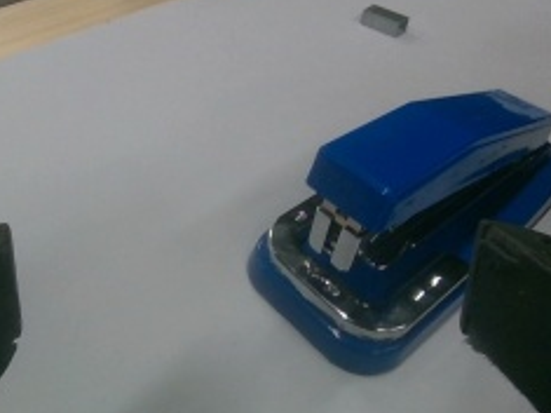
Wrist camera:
(1) Note to self: check how much farther the small grey block at (383, 22) is from the camera than point (195, 275).
Solution: 13.3 cm.
(2) What is the distance between the camera and point (327, 76)?
Solution: 26.8 cm.
(3) Depth check: is point (362, 374) in front of point (181, 177) from the camera's point of view?
Solution: Yes.
(4) If you measured straight from point (327, 76) to the small grey block at (383, 22) with a ruler, what would you get?
Solution: 6.2 cm.
(5) Where along the depth axis is point (33, 165), counting from the camera?
Solution: 19.6 cm.
(6) Estimate how far point (195, 275) lies from point (83, 278) in the physical scene.
Solution: 3.8 cm.
